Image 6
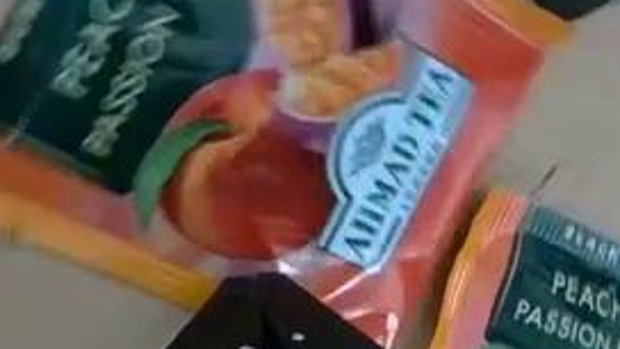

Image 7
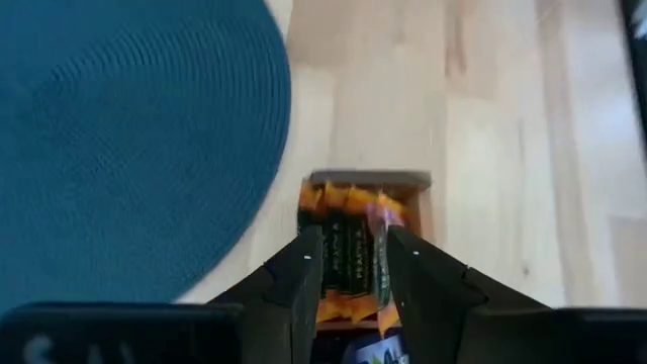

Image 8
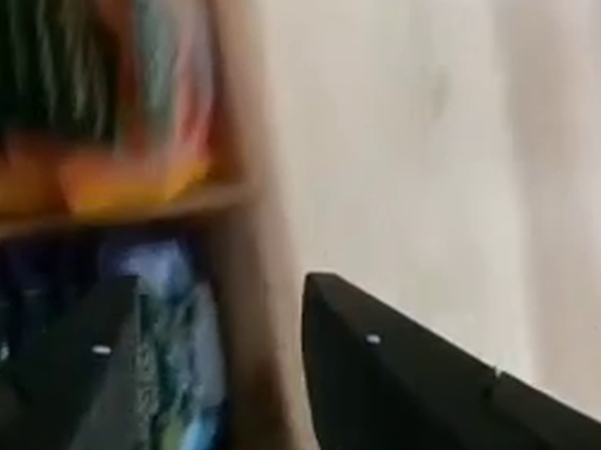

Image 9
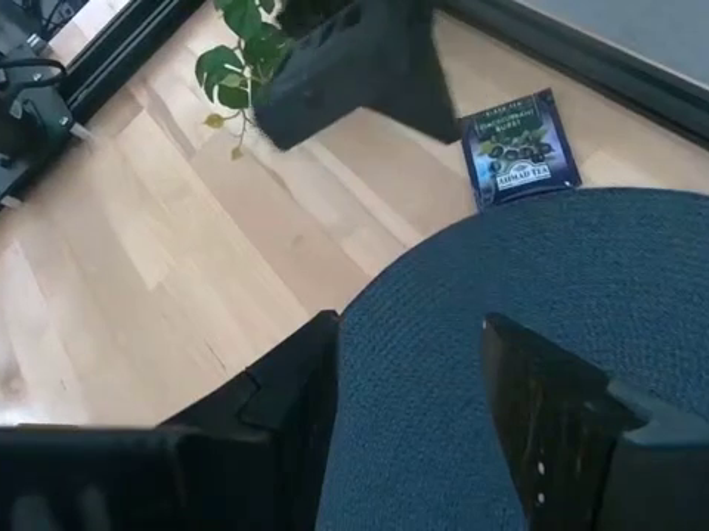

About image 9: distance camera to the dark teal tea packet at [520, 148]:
31.1 cm.
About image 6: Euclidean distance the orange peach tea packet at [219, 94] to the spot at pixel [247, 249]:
2.2 cm.
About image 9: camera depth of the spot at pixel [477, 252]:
30.1 cm.
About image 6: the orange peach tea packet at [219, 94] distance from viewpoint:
9.6 cm.
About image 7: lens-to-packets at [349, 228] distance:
16.9 cm.
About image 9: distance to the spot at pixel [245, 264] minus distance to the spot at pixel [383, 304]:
5.7 cm.
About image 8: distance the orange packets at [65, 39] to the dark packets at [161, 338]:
7.1 cm.
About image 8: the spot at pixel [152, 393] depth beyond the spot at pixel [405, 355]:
9.1 cm.
